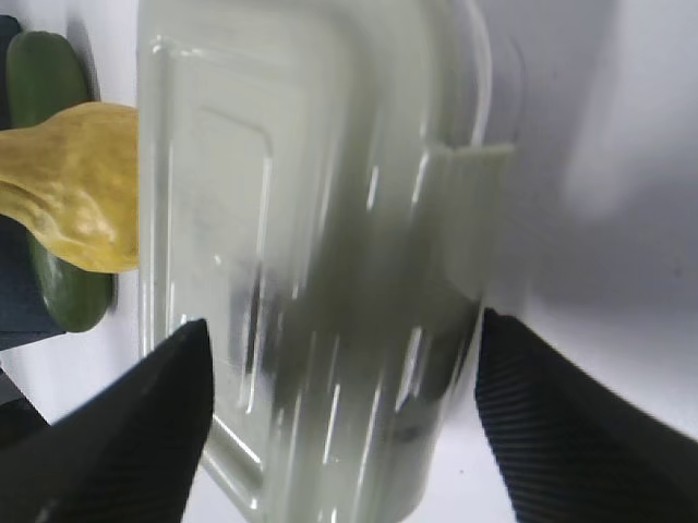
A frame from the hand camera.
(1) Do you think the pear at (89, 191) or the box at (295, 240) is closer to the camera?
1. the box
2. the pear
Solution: 1
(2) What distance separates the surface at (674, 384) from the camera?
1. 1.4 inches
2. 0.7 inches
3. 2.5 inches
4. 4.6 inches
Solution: 4
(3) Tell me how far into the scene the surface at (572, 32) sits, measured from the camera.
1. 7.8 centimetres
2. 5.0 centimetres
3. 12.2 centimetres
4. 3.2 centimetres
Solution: 3
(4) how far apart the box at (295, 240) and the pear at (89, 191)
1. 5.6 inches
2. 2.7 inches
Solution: 1
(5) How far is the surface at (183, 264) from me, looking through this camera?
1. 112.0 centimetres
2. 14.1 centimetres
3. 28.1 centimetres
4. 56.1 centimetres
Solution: 2
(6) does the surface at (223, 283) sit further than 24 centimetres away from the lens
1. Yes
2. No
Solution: 2
